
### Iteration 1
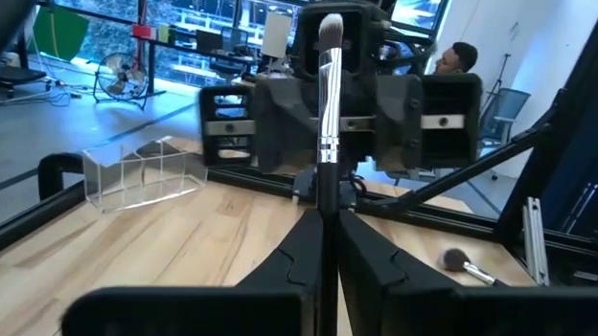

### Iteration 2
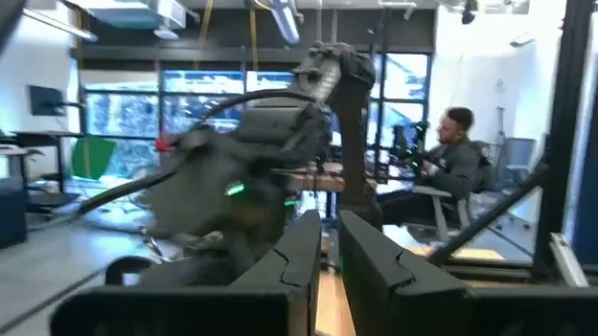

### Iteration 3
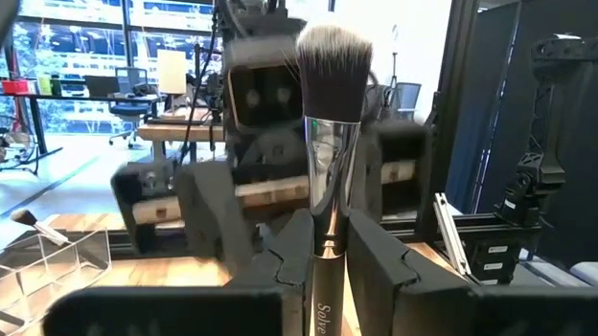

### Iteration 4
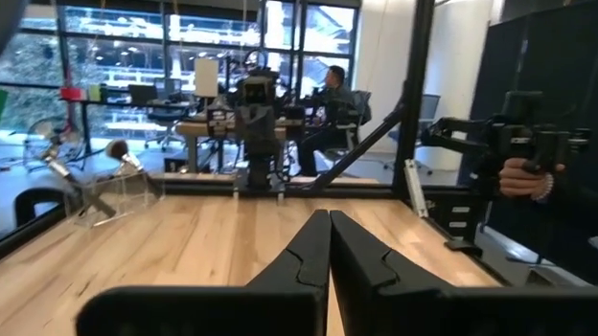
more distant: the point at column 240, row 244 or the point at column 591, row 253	the point at column 591, row 253
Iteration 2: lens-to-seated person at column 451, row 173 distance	202 cm
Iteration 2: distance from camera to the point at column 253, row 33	430 cm
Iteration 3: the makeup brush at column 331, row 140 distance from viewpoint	9 cm
